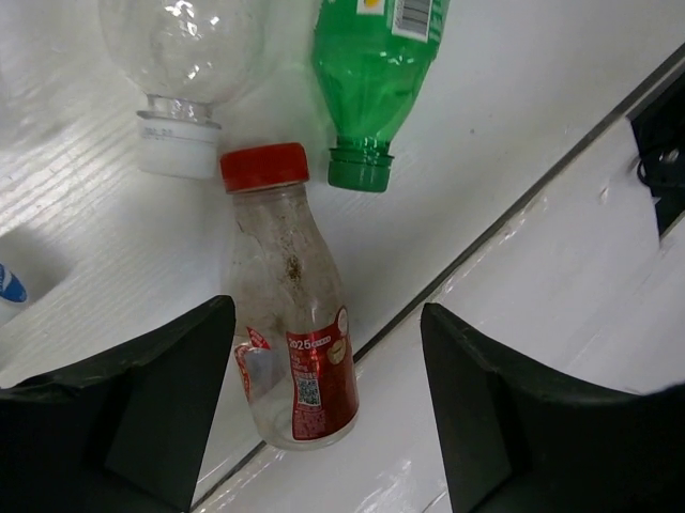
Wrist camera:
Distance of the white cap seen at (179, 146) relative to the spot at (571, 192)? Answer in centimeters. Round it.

The distance from the spot at (571, 192) to the white cap seen at (179, 146) is 27 centimeters.

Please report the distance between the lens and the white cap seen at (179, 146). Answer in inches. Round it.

Relative to the camera, the white cap seen at (179, 146) sits at a depth of 6 inches.

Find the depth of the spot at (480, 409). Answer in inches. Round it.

From the lens, the spot at (480, 409) is about 3 inches away.

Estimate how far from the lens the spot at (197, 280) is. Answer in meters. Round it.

The spot at (197, 280) lies at roughly 0.22 meters from the camera.

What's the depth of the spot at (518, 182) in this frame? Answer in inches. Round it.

In camera coordinates, the spot at (518, 182) has a depth of 11 inches.

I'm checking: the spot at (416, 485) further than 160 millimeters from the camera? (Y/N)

Y

